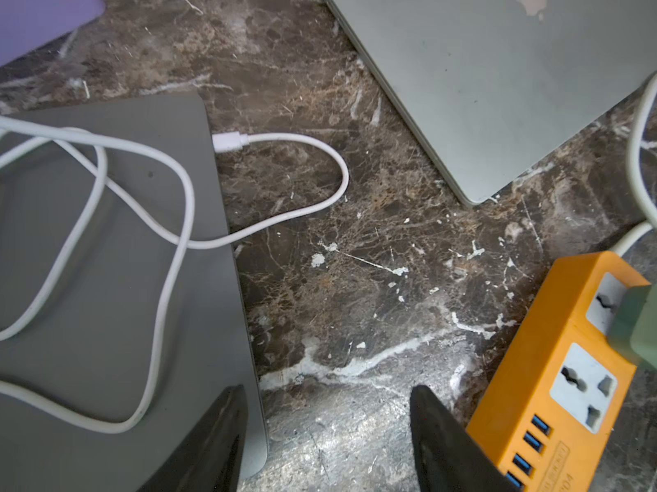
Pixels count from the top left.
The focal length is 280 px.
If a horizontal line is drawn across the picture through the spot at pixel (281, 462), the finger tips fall above it.
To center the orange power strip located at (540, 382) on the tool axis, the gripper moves 0.119m to the right and 0.044m down.
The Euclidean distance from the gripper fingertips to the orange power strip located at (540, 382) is 0.134m.
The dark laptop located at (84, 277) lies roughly 0.143m from the fingertips.
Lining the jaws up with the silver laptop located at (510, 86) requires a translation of 0.140m to the right and 0.095m up.
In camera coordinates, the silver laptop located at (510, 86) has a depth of 0.208m.
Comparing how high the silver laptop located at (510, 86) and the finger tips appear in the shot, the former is higher.
